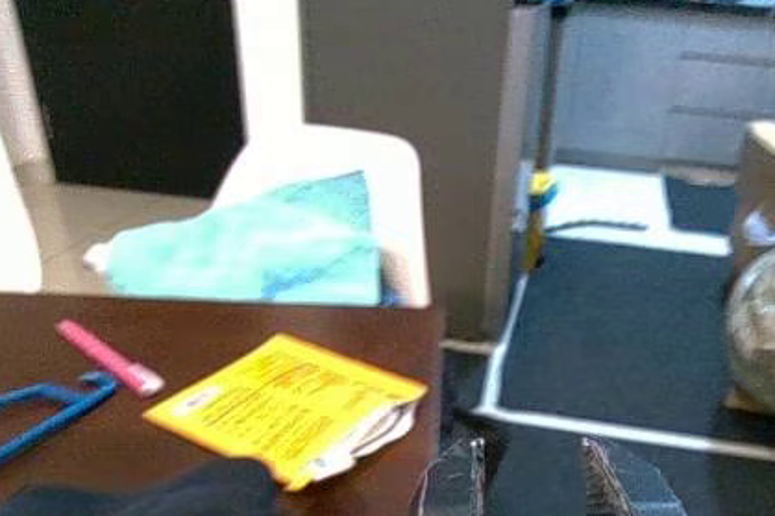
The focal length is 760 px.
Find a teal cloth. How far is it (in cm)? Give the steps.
Location: (296, 243)
Edge pixels: (113, 238), (372, 238)
Apparent size = 372 − 113 = 259 px
True size ≈ 28.0 cm
Depth = focal length × true size / apparent size = 760 × 28.0 / 259 = 82.2 cm
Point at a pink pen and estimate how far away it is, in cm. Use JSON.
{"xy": [137, 376], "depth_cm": 50.0}
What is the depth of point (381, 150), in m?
0.958
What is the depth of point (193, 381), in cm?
50.7
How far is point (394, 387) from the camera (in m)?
0.493
